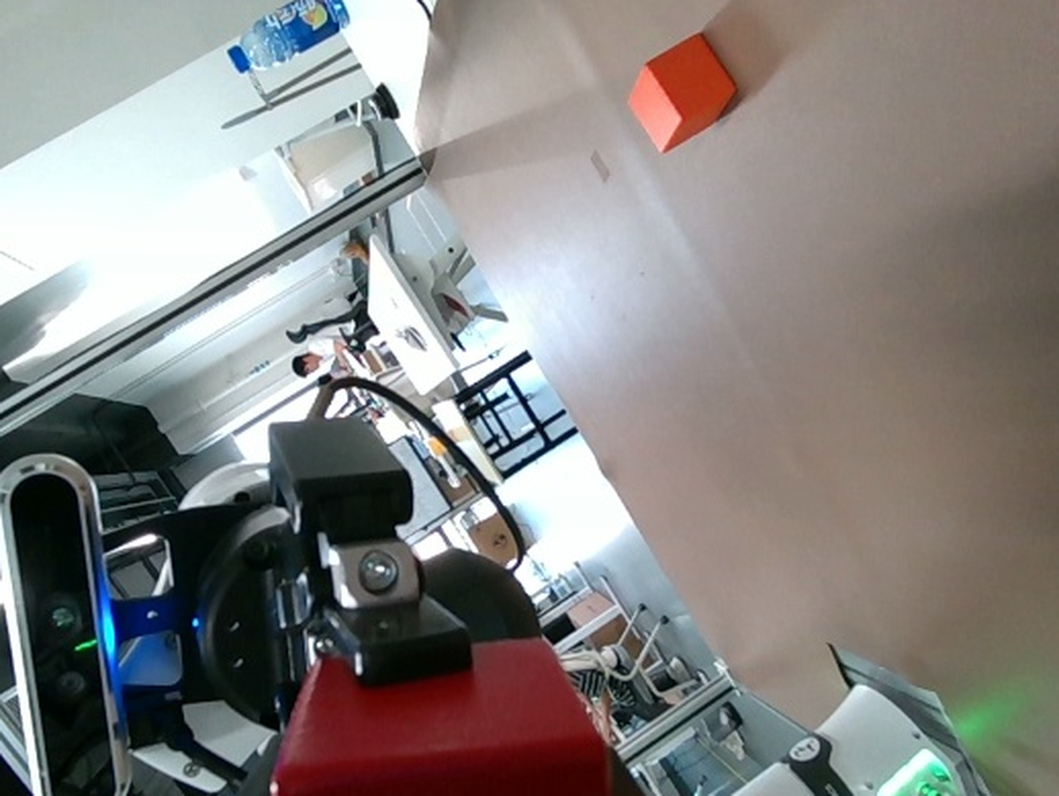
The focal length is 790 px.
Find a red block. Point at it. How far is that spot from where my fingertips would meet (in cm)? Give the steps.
Where the fingertips would meet: pixel (455, 778), depth ≈ 16.4 cm
Red block: pixel (681, 93), depth ≈ 55.4 cm
Forward = object depth - fingertip depth = 55.4 - 16.4 = 39.0 cm
Right of the fingertips ≈ 13.3 cm
Down from the fingertips ≈ -33.9 cm
Total distance = √(forward² + right² + down²) = √(39.0² + 13.3² + (-33.9)²) = 53.4 cm
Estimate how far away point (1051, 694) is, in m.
0.623
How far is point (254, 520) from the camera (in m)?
0.268
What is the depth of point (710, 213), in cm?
67.7
